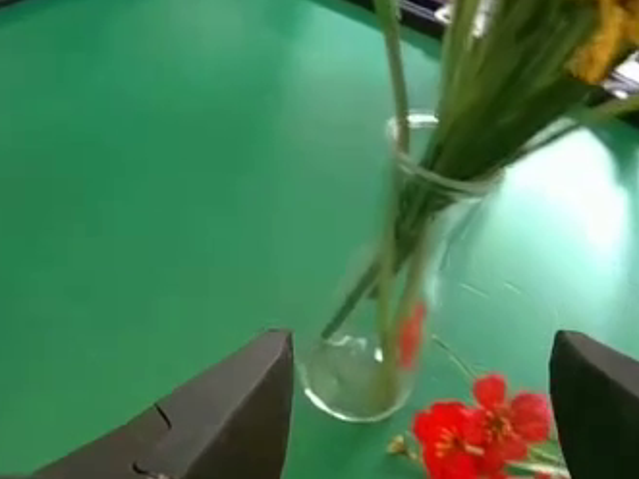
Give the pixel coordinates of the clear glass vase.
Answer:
[377,317]

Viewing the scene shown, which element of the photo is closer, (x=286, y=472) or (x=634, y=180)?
(x=286, y=472)

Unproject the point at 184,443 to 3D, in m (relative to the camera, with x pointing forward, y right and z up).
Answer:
(0.067, -0.014, -0.022)

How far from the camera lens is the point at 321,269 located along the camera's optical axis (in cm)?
37.7

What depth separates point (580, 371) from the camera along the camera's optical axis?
0.290 ft

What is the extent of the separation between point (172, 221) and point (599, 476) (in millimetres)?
330

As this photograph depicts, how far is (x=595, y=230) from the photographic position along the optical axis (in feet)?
1.533

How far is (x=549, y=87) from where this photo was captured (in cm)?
16.9

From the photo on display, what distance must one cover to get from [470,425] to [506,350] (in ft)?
0.457

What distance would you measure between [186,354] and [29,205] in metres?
0.136

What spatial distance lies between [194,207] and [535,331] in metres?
0.224

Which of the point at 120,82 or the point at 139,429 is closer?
the point at 139,429

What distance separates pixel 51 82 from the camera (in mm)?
458

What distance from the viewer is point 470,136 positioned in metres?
0.192

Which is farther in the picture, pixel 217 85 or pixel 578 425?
pixel 217 85

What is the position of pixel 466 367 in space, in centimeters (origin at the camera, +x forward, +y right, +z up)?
(34.4, 8.2, -7.2)

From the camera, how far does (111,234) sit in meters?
0.363

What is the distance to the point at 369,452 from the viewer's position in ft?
0.967
